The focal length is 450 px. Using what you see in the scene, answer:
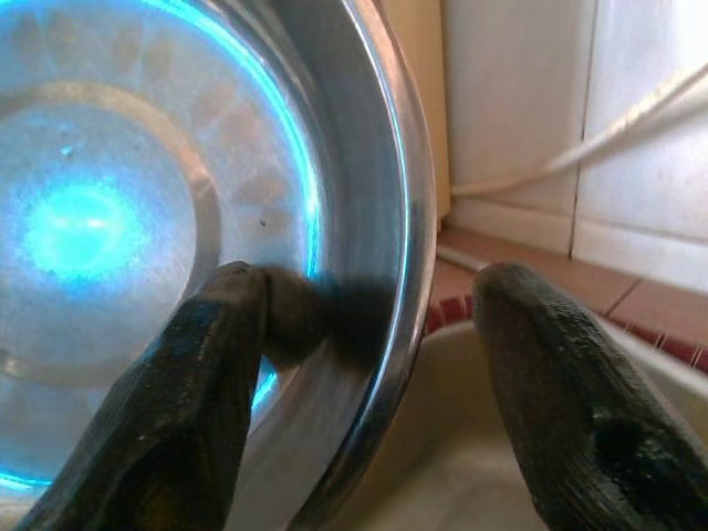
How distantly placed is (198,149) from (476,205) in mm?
366

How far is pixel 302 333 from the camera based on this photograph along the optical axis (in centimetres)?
9.9

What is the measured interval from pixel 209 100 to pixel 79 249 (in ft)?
0.173

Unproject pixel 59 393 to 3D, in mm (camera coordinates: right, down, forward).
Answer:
(-77, 36, 115)

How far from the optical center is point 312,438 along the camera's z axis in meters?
0.095

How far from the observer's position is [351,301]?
4.07 inches

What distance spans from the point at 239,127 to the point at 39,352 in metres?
0.079

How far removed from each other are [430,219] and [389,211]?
0.035ft

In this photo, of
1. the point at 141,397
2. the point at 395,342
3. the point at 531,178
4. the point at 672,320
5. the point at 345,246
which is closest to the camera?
the point at 141,397

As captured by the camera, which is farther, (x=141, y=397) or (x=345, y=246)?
(x=345, y=246)

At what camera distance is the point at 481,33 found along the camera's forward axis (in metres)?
0.378

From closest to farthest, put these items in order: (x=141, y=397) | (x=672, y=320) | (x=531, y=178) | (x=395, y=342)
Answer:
1. (x=141, y=397)
2. (x=395, y=342)
3. (x=672, y=320)
4. (x=531, y=178)

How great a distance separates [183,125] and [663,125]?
31.9 centimetres

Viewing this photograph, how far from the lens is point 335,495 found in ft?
0.259

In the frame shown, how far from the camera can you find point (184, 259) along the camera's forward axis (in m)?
0.118

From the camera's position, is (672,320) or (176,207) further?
(672,320)

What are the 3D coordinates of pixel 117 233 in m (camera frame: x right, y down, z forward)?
(-0.062, -0.006, 0.117)

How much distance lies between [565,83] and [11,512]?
392 millimetres

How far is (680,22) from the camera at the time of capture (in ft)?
0.900

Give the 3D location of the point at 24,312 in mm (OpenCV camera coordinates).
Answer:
(-86, 14, 115)

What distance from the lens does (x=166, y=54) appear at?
0.118m

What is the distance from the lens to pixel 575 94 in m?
0.337

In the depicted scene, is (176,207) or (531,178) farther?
(531,178)
